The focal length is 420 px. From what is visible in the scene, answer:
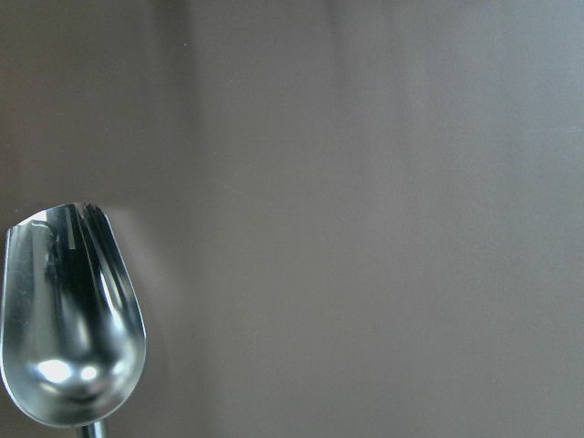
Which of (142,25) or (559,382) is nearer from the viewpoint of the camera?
(142,25)

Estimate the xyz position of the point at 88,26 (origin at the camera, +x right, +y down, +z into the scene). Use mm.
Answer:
(-146, -137, 301)

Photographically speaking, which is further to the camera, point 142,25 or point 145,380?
point 145,380

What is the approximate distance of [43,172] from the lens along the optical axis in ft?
1.010

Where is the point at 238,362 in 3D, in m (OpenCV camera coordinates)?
(-0.042, 0.112, 0.325)

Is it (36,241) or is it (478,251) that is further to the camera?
(478,251)

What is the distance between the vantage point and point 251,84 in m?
0.309

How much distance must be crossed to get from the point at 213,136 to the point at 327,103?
0.087 metres

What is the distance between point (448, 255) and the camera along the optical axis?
324mm

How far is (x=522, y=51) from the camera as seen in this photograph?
314 millimetres

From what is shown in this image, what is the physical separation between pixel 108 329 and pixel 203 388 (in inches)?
3.37

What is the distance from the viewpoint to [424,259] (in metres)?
0.324

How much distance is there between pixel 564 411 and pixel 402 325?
6.02 inches

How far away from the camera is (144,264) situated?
31.6cm

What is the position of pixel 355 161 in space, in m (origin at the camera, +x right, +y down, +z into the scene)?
(0.047, -0.042, 0.316)

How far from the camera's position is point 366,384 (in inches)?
13.00

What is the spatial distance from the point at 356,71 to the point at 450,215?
0.130 m

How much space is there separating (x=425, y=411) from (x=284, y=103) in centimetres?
26.3

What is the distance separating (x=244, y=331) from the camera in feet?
1.061

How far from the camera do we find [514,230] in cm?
32.5

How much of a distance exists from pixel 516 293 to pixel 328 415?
0.575 ft
